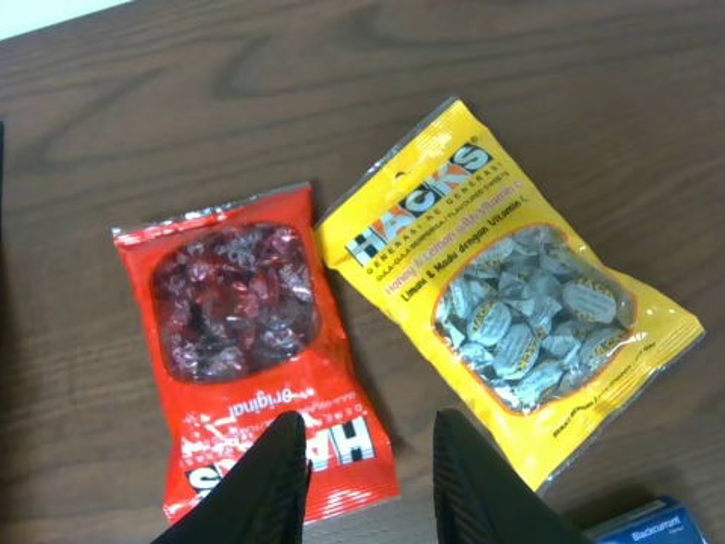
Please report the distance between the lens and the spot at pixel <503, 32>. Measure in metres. Approximately 0.301 m.
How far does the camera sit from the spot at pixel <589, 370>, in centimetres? Estimated at 22.1 cm.
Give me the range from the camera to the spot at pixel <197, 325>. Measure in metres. Maybe 0.243 m.
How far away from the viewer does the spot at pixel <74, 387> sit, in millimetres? It's roughly 270 mm from the lens.
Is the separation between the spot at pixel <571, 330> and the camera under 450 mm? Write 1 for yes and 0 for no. 1
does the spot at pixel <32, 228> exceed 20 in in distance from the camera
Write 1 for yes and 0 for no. 0
